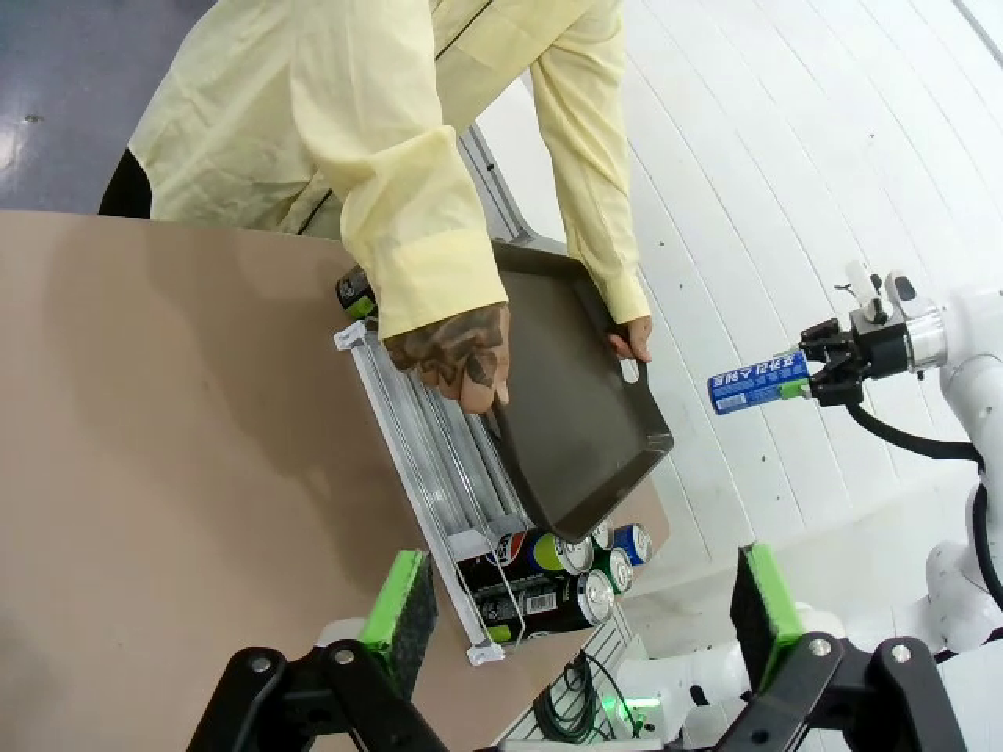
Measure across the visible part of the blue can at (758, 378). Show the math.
True size ≈ 4.9 cm
Edges: (755, 364), (764, 403)
Size in pixels = √((764 − 755)² + (403 − 364)²) = 40 px
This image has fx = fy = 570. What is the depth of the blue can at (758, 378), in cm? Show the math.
Distance from the camera = focal length × true size / size in pixels = 570 × 4.9 / 40 = 69.8 cm
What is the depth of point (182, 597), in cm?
34.7
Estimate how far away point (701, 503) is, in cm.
207.2
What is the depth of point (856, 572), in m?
1.722
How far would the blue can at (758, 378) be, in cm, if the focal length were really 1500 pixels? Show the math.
Distance from the camera = focal length × true size / size in pixels = 1500 × 4.9 / 40 = 183.8 cm
